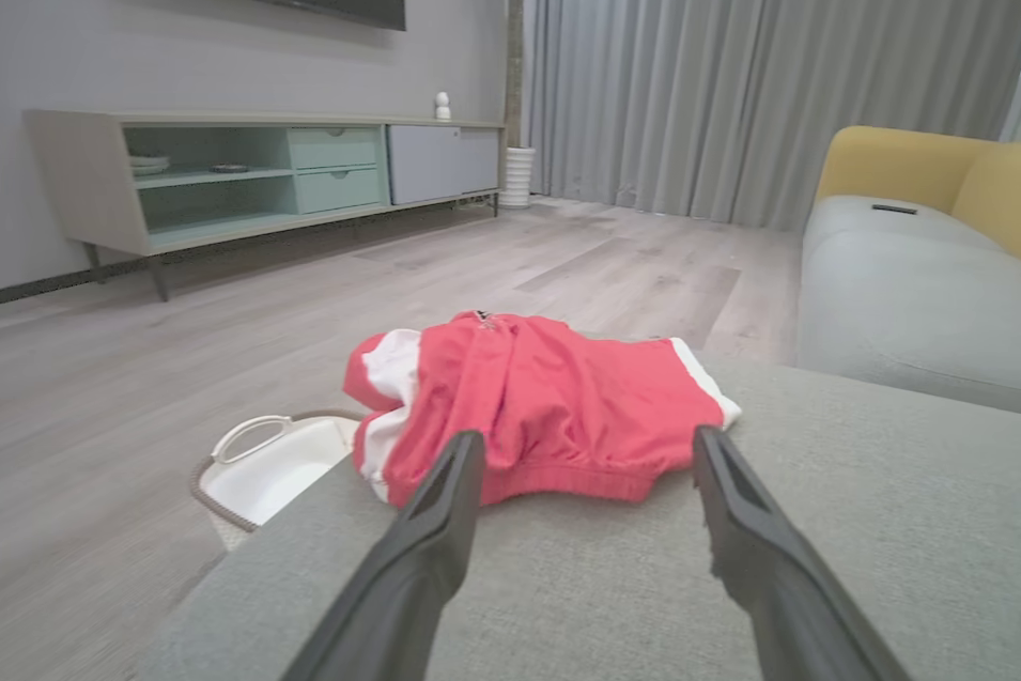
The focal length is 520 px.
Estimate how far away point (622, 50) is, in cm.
355.5
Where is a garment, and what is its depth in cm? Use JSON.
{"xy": [544, 402], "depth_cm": 31.5}
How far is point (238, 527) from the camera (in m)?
0.57
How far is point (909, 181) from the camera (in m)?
2.52
